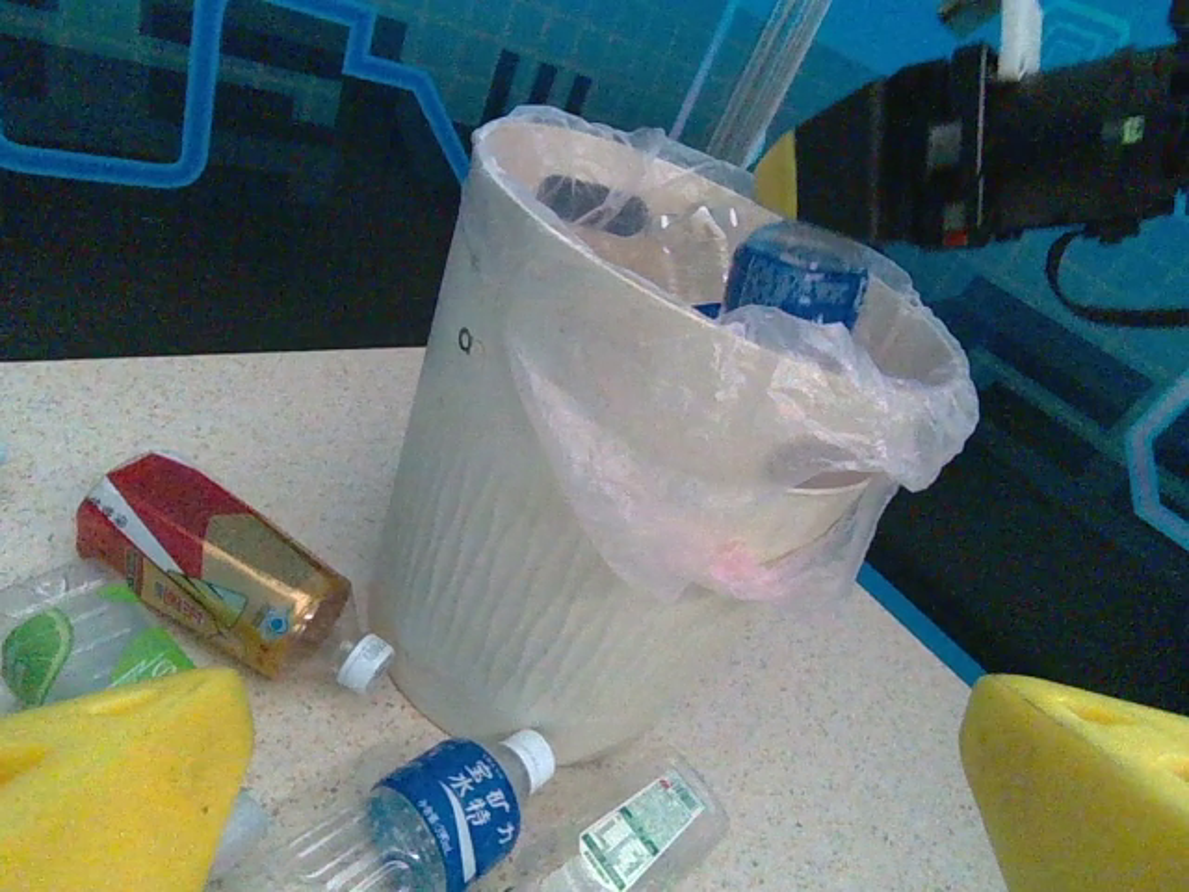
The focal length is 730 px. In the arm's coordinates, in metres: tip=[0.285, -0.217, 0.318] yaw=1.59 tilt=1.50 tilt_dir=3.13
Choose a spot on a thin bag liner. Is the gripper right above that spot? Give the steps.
Thin bag liner: pixel (744, 465)
Going straight down, the gripper lands: below the image
Gap right in the image ≈ 0.076 m
Gap up in the image ≈ 0.167 m
Image right, in the arm's axes = (cos(yaw), sin(yaw)) = (cos(1.59), sin(1.59)) = (-0.019, 1.000)
Image up, in the arm's axes = (-sin(yaw), cos(yaw)) = (-1.000, -0.019)
Move = gap right × image right + gap up × image up = 0.076 × (-0.019, 1.000) + 0.167 × (-1.000, -0.019) = (-0.168, 0.073) m
Goal = tip + move = (0.285, -0.217) + (-0.168, 0.073) = (0.117, -0.144) m
Length of the move = √((-0.168)² + 0.073²) = 0.183 m
Lined up (within 0.02 m)? 0.183 ≥ 0.02, so no
